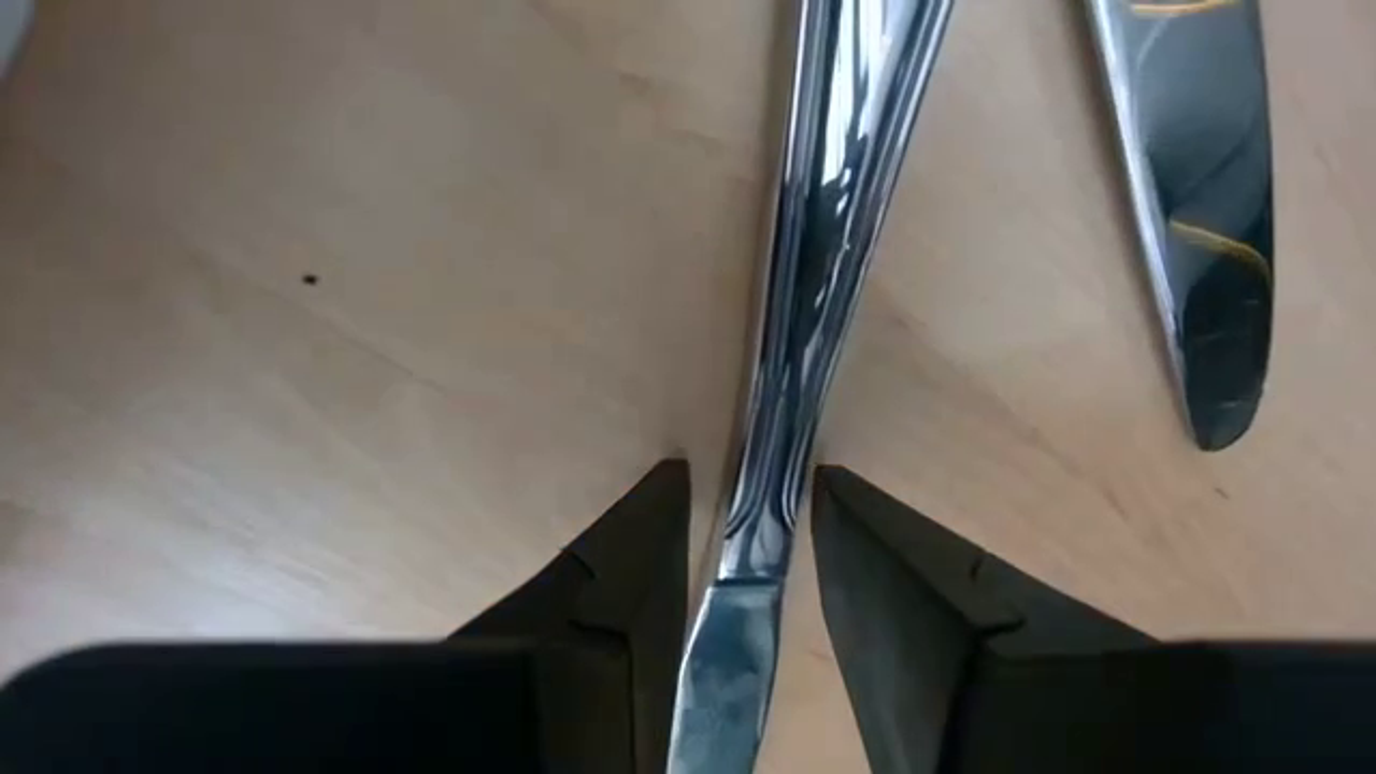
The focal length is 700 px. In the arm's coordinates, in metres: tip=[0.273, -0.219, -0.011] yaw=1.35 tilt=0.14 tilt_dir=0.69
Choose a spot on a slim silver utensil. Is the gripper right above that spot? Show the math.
Slim silver utensil: pixel (1183, 56)
Spot straight below the gripper: (756, 503)
Offset right in the image ≈ 0.048 m
Offset up in the image ≈ 0.064 m
Image right, in the arm's axes = (cos(yaw), sin(yaw)) = (cos(1.35), sin(1.35)) = (0.219, 0.976)
Image up, in the arm's axes = (-sin(yaw), cos(yaw)) = (-0.976, 0.219)
Move = offset right × image right + offset up × image up = 0.048 × (0.219, 0.976) + 0.064 × (-0.976, 0.219) = (-0.052, 0.061) m
New position = tip + move = (0.273, -0.219) + (-0.052, 0.061) = (0.221, -0.158) m
Length of the move = √((-0.052)² + 0.061²) = 0.080 m
Lined up (within 0.02 m)? 0.080 ≥ 0.02, so no
